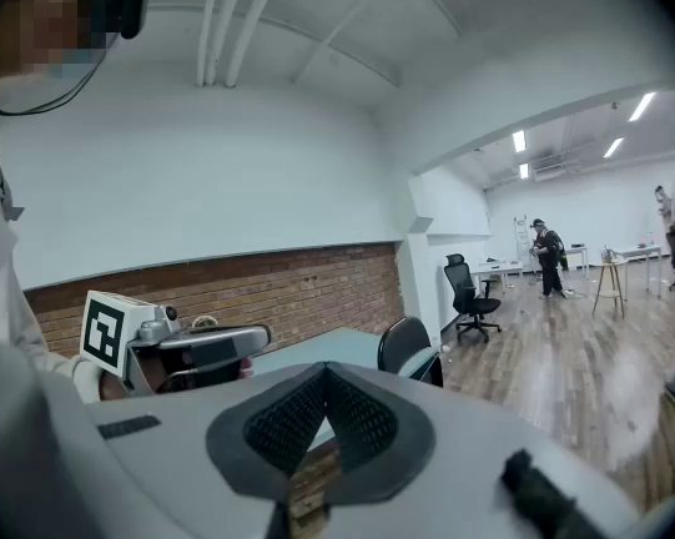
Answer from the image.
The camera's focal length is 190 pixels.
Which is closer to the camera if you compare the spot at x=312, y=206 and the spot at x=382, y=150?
the spot at x=312, y=206

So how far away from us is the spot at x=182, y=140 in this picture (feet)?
2.7 feet

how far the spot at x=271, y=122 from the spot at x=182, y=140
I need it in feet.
2.2 feet

